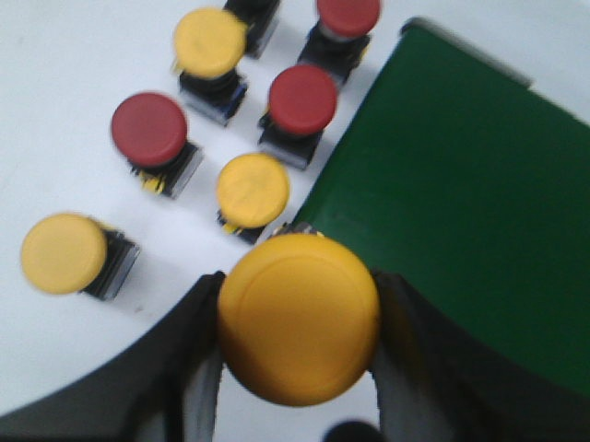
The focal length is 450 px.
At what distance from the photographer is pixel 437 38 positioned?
0.262 meters

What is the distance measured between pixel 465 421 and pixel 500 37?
13.67 inches

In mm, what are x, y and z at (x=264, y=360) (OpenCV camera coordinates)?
(-7, 36, 102)

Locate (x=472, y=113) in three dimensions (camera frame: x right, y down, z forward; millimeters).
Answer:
(100, -49, 257)

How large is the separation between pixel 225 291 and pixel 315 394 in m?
0.031

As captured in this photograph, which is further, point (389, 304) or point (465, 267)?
point (465, 267)

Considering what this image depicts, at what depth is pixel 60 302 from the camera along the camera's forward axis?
280mm

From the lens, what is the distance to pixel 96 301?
0.282 m

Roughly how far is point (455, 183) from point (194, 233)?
16.5cm

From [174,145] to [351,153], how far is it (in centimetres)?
9.3

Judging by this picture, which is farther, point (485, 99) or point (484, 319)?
point (485, 99)

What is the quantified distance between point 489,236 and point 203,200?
0.177 metres

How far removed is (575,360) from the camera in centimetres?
23.5

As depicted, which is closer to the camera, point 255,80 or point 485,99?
point 485,99

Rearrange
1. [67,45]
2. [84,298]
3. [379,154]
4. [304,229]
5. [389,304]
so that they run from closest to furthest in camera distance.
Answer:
[389,304]
[304,229]
[379,154]
[84,298]
[67,45]

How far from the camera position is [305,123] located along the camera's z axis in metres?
0.238

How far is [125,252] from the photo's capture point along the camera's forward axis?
0.861 ft

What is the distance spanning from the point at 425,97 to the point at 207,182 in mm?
148

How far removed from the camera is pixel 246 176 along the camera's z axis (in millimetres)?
231

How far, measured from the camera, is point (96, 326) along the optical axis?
279mm

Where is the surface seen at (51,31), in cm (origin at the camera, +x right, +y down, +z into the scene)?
(-16.8, -11.6, 31.3)

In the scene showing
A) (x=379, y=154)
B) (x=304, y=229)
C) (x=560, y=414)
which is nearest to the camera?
(x=560, y=414)

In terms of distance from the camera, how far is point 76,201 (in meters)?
0.293
